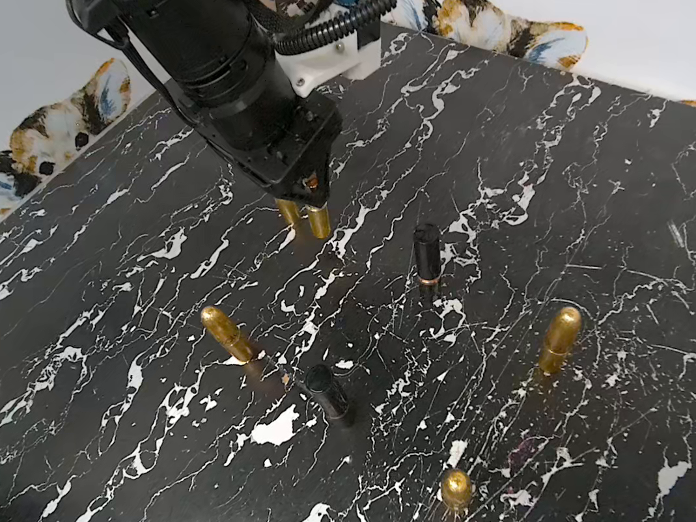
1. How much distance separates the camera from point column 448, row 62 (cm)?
56.2 cm
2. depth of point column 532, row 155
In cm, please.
45.3 cm
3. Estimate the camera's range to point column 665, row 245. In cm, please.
36.8 cm
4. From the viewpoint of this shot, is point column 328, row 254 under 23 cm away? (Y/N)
N
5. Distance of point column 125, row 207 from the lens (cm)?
53.4 cm
